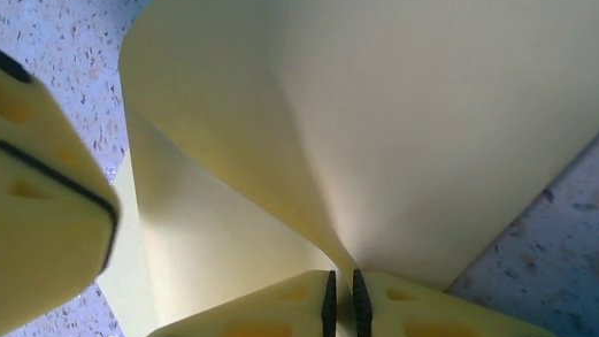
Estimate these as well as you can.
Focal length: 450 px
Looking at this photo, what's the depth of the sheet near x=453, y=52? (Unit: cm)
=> 8.1
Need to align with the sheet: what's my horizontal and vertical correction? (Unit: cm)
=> 1.9 right, 4.8 up
